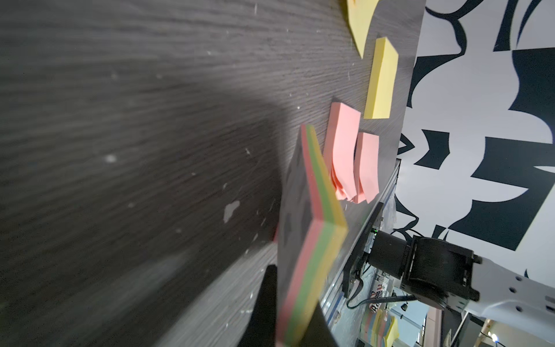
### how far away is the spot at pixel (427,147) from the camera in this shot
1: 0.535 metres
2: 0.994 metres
1

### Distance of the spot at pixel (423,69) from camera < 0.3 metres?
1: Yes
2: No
2

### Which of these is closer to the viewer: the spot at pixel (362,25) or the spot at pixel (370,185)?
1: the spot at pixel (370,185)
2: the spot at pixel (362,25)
2

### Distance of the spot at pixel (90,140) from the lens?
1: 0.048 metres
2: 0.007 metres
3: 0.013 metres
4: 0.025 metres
1

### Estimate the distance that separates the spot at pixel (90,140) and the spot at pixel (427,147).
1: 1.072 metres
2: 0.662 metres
2

